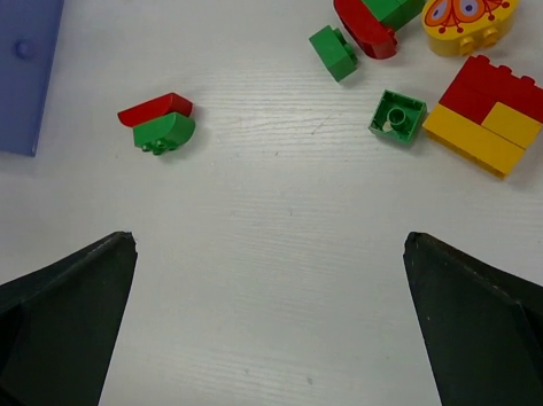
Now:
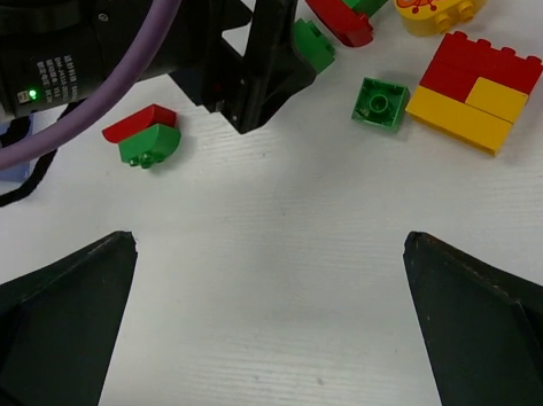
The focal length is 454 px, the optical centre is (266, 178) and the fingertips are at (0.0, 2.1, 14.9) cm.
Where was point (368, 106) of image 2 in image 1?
[386, 118]
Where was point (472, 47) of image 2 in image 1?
[493, 72]
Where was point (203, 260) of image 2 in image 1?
[205, 253]
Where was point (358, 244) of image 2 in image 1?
[361, 251]
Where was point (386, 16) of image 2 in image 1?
[412, 33]
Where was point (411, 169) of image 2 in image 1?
[421, 183]
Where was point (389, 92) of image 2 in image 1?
[408, 106]
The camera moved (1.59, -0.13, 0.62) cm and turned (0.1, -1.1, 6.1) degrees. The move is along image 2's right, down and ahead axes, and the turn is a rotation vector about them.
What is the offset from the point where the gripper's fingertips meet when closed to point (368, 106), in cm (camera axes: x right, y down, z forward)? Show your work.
Same point in image 1: (386, 118)
Lens distortion: small
With the camera's turn undone = (386, 118) rotated by (-0.1, 1.1, -6.1) degrees = (388, 106)
Parallax in x = 388 − 368 = 20 px
Pixels from centre = 388 − 266 = 122 px
Depth = (focal length × move right − pixels from centre × move ahead) / parallax = (454 × 1.59 − 122 × 0.62) / 20 = (721.86 − 75.64) / 20 = 646.22 / 20 = 32.3 cm
Right of the camera = (x − centre x) × depth / focal length = (368 − 266) × 32.3 / 454 = 7.3 cm
Down from the camera = (y − centre y) × depth / focal length = (106 − 178) × 32.3 / 454 = -5.1 cm
Offset = (right, down, depth) − fingertips = (7.3, -5.1, 32.3) − (0.0, 2.1, 14.9) = (7.3, -7.2, 17.4) cm
Would closing now pinch that exact spot? no
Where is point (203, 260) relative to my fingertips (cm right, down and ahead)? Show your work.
Same point in image 1: (205, 253)
Lens distortion: small
With the camera's turn undone = (205, 253) rotated by (-0.1, 1.1, -6.1) degrees = (222, 259)
Parallax in x = 222 − 203 = 19 px
Pixels from centre = 222 − 266 = -44 px
Depth = (focal length × move right − pixels from centre × move ahead) / parallax = (454 × 1.59 − (-44) × 0.62) / 19 = (721.86 − (-27.28)) / 19 = 749.14 / 19 = 39.4 cm
Right of the camera = (x − centre x) × depth / focal length = (203 − 266) × 39.4 / 454 = -5.5 cm
Down from the camera = (y − centre y) × depth / focal length = (260 − 178) × 39.4 / 454 = 7.1 cm
Offset = (right, down, depth) − fingertips = (-5.5, 7.1, 39.4) − (0.0, 2.1, 14.9) = (-5.5, 5.0, 24.5) cm
Would closing now pinch that exact spot? no
